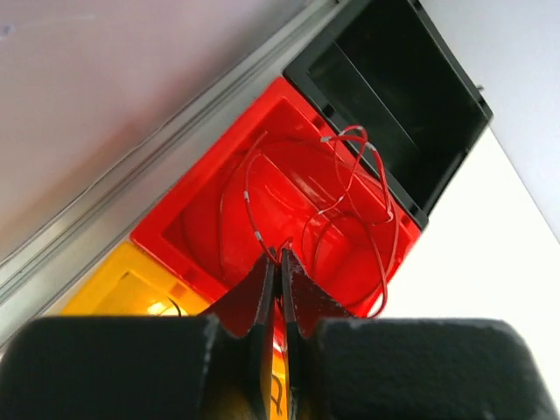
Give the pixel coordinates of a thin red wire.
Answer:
(354, 149)

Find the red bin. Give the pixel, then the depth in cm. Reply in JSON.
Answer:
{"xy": [220, 227], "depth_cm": 24.7}

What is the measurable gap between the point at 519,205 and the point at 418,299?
19.4 cm

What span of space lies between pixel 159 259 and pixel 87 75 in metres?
0.146

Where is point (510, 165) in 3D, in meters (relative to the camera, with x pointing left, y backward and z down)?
(-0.273, -0.406, -0.059)

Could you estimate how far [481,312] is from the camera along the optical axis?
1.241 feet

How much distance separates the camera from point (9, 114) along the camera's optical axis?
0.206 meters

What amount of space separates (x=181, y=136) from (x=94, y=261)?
0.340 feet

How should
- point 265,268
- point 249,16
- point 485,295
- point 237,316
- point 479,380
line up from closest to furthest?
point 479,380, point 237,316, point 265,268, point 249,16, point 485,295

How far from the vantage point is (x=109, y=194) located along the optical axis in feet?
0.751

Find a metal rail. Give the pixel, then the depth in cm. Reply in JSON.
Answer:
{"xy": [132, 175], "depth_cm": 23.5}

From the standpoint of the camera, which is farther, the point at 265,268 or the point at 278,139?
the point at 278,139

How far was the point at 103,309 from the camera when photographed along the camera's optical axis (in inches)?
6.15

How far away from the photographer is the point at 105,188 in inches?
8.98

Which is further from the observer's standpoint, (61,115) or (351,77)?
(351,77)

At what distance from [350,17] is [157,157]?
15.6cm

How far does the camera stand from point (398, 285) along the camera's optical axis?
32.9 cm

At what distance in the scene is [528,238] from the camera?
41.7cm

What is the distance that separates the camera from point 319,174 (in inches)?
9.49

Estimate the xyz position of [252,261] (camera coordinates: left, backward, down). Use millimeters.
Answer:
(23, -260, 35)
